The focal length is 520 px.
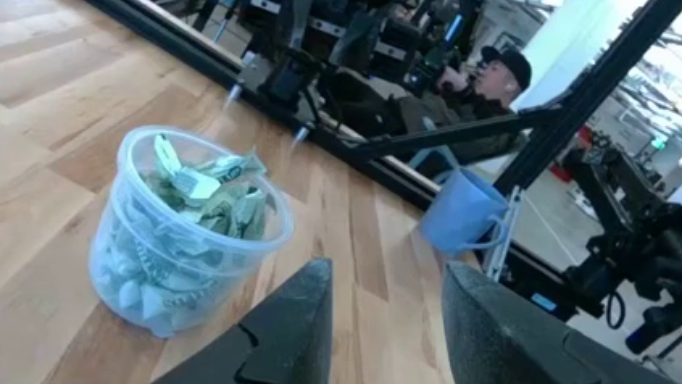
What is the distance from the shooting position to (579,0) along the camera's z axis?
12.907 feet

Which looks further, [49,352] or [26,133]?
[26,133]

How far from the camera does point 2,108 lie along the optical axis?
393 millimetres

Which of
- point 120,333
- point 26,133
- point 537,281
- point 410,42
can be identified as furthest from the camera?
point 537,281

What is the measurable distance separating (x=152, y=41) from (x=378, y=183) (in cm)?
37.0

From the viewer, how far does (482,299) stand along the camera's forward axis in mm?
90

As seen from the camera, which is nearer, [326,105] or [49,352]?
[49,352]

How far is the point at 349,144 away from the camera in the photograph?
0.772 metres

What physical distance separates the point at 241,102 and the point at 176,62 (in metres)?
0.098

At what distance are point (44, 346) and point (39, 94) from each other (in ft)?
0.862

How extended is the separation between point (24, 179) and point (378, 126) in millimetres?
547

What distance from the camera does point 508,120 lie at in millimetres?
778

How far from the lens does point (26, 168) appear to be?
0.355m

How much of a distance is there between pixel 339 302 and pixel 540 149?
489mm

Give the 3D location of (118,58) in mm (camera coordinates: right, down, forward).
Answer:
(-252, -151, 593)

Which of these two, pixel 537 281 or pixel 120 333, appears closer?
pixel 120 333

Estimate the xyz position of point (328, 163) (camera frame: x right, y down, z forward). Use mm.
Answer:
(-17, -38, 715)

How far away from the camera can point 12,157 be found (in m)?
0.356

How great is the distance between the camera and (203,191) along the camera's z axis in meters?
0.279

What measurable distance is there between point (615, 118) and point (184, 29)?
177.25 inches

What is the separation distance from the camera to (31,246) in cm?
30.4

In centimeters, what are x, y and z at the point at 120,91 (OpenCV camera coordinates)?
(-22.3, -10.1, 52.8)

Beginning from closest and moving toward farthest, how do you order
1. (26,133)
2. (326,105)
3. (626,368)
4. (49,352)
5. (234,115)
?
1. (626,368)
2. (49,352)
3. (26,133)
4. (234,115)
5. (326,105)
